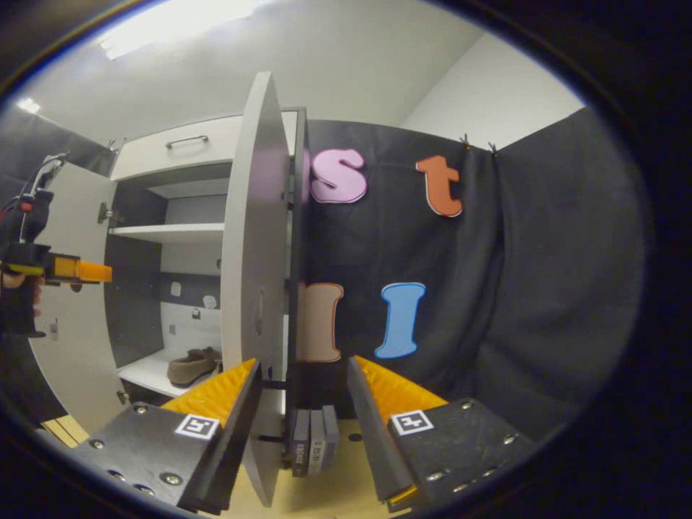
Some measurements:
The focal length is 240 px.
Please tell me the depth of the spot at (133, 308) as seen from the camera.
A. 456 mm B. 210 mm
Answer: A. 456 mm
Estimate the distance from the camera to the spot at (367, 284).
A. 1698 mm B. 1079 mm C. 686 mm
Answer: C. 686 mm
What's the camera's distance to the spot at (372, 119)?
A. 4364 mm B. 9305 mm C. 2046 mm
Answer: C. 2046 mm
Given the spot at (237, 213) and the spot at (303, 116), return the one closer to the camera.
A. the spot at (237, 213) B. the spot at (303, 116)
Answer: A. the spot at (237, 213)
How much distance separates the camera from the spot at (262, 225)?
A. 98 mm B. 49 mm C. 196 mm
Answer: C. 196 mm
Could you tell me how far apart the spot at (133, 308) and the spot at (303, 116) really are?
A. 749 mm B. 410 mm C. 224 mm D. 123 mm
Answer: A. 749 mm
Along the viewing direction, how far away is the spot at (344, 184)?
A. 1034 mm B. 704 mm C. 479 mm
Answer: B. 704 mm
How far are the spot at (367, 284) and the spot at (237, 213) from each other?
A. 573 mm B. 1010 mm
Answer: A. 573 mm
